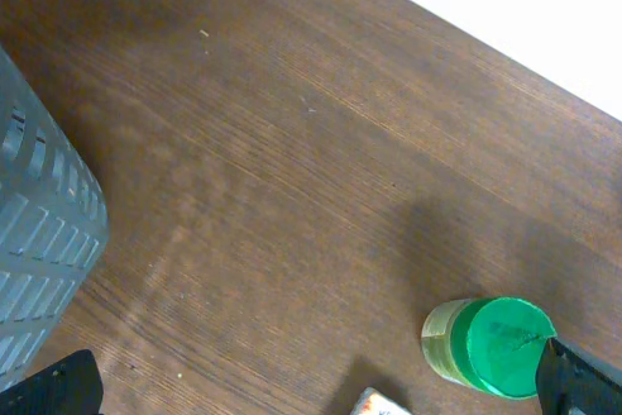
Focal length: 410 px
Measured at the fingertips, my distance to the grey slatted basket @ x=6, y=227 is 16.6 centimetres.
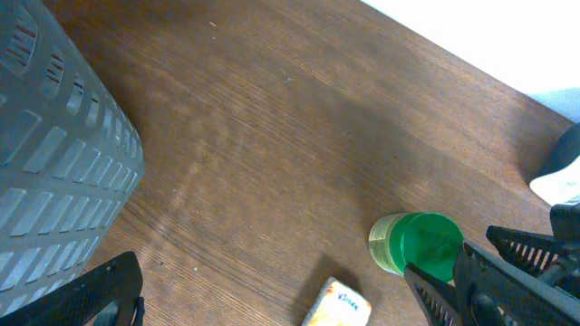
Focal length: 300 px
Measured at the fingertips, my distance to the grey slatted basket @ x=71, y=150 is 16.3 centimetres.
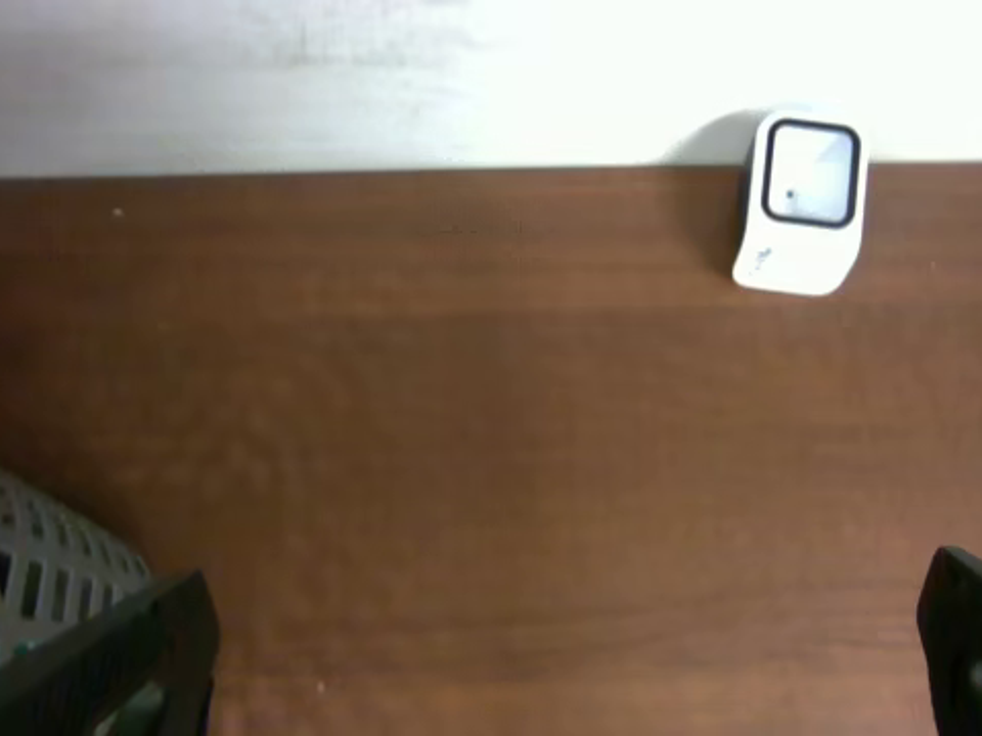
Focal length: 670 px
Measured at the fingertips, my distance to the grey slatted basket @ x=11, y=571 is 30.6 centimetres.
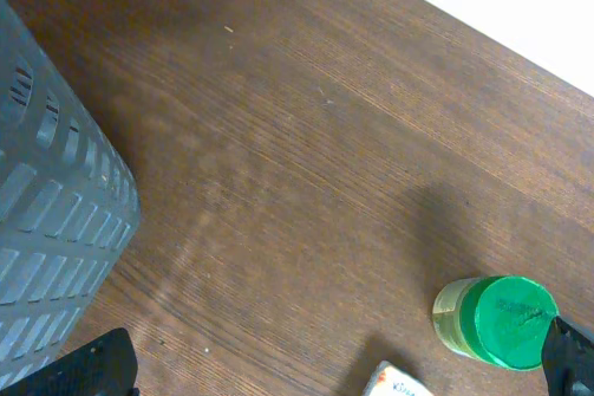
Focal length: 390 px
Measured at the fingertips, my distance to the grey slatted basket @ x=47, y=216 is 17.2 centimetres.
